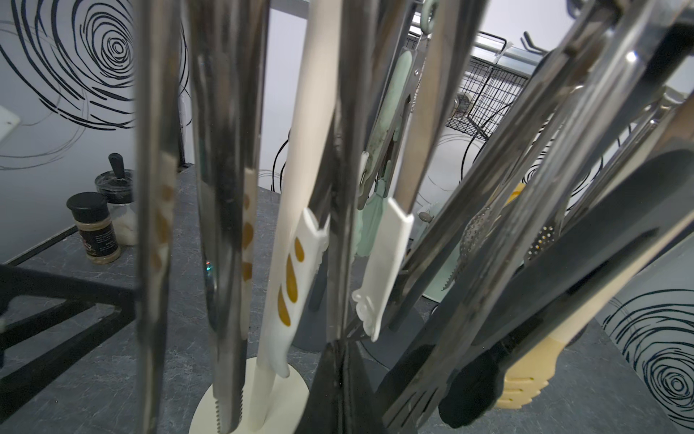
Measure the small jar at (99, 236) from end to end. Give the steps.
Actual size ≈ 10.8 cm
Edges: (82, 192), (110, 262)
Apparent size = √((110 - 82)² + (262 - 192)²) = 75 px
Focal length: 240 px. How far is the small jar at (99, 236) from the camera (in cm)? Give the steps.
Distance from the camera = focal length · actual size / apparent size = 240 · 10.8 / 75 = 34.6 cm
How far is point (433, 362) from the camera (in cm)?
12.8
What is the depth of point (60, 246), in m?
0.392
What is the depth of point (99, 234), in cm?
36.4
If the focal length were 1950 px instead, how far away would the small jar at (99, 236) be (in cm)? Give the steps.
Distance from the camera = focal length · actual size / apparent size = 1950 · 10.8 / 75 = 280.8 cm
